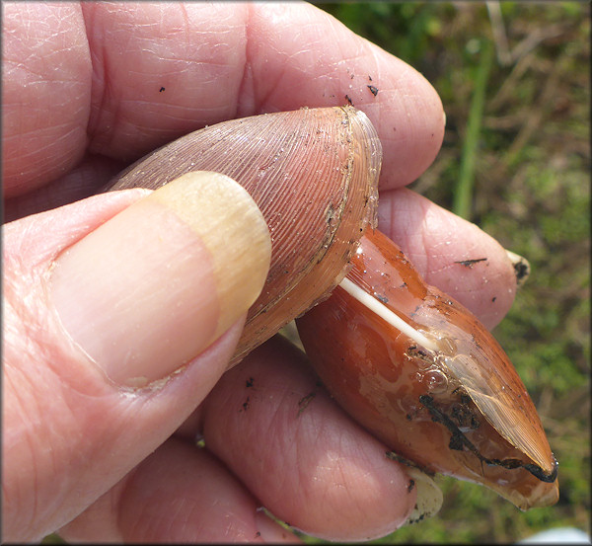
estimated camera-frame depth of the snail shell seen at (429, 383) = 8 cm
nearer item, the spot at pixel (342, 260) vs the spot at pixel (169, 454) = The spot at pixel (342, 260)
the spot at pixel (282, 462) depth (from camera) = 9 cm
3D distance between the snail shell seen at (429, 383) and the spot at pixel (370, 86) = 3 cm
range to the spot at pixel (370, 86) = 10 cm
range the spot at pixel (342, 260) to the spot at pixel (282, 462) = 3 cm
